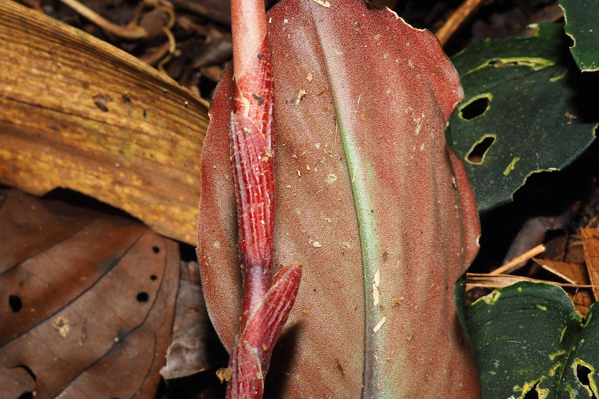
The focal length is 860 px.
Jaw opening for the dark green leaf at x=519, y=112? 4.0 cm
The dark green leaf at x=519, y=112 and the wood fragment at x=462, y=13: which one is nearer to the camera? The dark green leaf, it seems.
